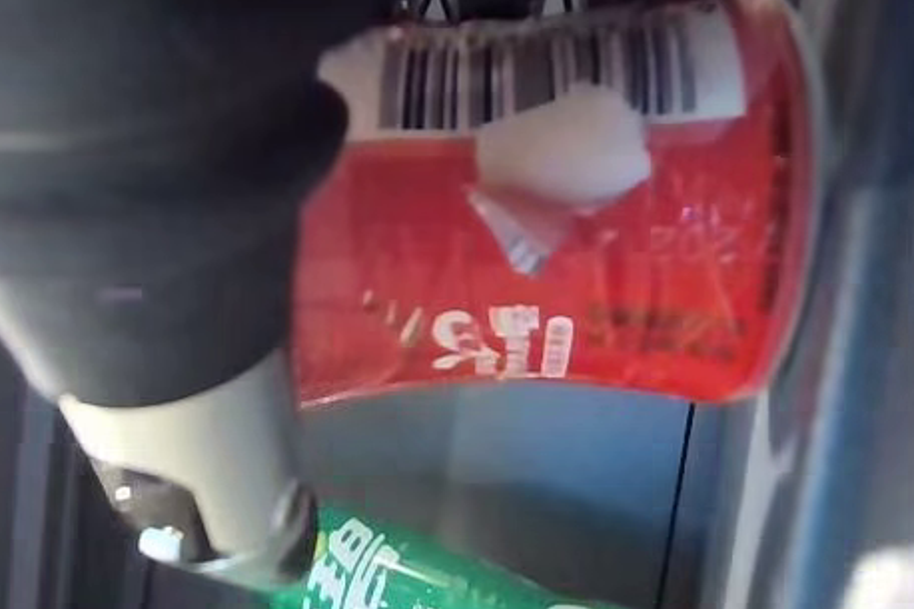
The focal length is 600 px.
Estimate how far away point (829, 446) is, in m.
0.062
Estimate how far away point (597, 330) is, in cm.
8.4
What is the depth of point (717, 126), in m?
0.077
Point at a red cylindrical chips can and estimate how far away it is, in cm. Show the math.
Location: (571, 196)
Endpoints: (556, 18), (560, 377)
Size in pixels = sqrt((560 - 556)^2 + (377 - 18)^2) = 359 px
Physical size ≈ 5.1 cm
Distance from the camera = focal length * physical size / size in pixels = 600 * 5.1 / 359 = 8.5 cm
